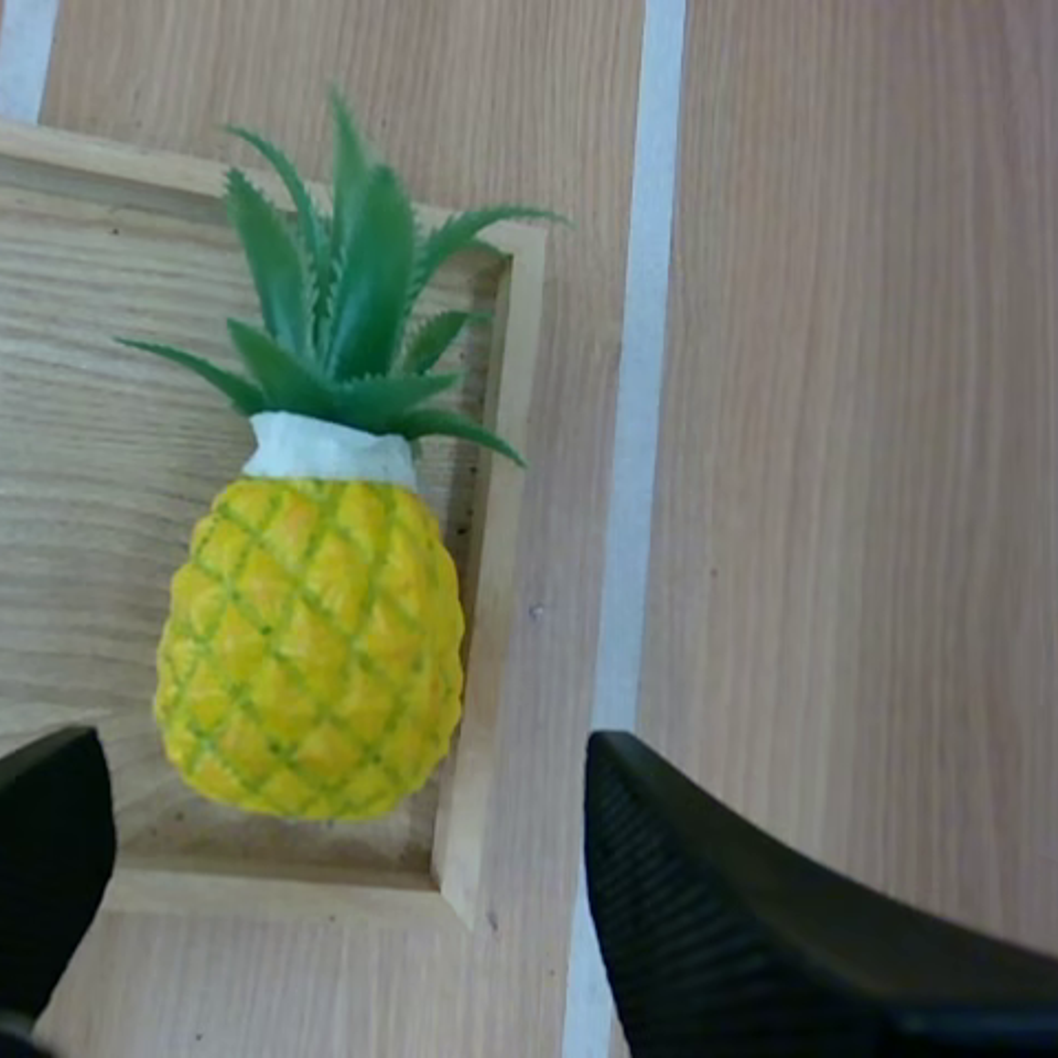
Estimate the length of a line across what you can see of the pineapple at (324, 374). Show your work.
Real size: about 12.1 cm
Endpoints: (270, 812), (356, 125)
Size in pixels = sqrt((356 - 270)^2 + (812 - 125)^2) = 692 px
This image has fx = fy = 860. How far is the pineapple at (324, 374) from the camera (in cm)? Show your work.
Distance from the camera = focal length * real size / size in pixels = 860 * 12.1 / 692 = 15.0 cm
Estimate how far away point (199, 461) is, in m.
0.195
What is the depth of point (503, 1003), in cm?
20.5
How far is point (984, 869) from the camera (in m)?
0.232
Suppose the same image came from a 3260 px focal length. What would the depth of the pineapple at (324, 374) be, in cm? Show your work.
Distance from the camera = focal length * real size / size in pixels = 3260 * 12.1 / 692 = 57.0 cm
